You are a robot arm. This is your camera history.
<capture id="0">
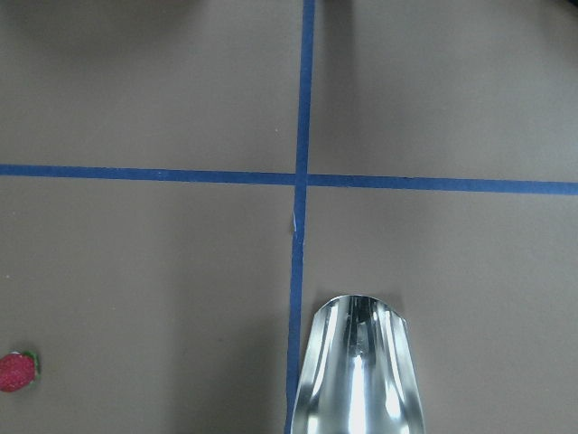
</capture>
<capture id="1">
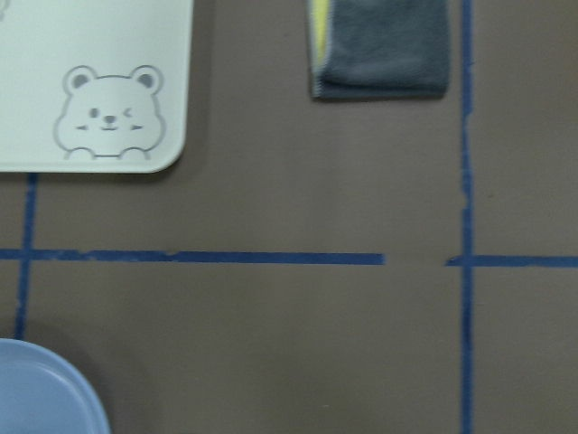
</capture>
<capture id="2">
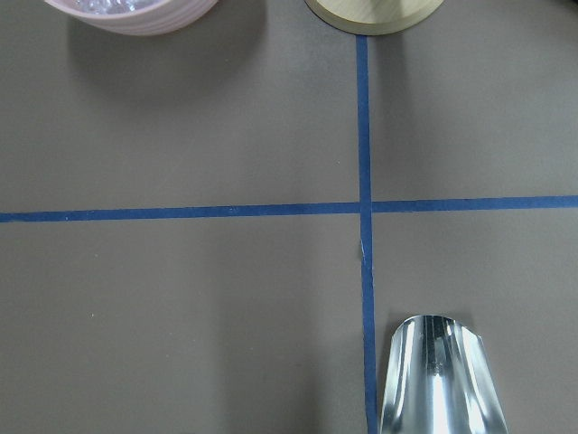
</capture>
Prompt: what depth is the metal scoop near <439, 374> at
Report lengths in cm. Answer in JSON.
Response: {"answer_cm": 33.9}

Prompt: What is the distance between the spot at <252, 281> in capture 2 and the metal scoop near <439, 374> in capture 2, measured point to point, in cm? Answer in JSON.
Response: {"answer_cm": 17.5}

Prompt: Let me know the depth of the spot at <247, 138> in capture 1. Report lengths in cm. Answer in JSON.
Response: {"answer_cm": 38.4}

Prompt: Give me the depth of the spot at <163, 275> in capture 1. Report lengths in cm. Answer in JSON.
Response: {"answer_cm": 37.5}

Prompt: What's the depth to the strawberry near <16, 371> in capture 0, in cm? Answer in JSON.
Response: {"answer_cm": 34.4}

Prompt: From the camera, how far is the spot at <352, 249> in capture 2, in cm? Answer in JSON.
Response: {"answer_cm": 37.1}

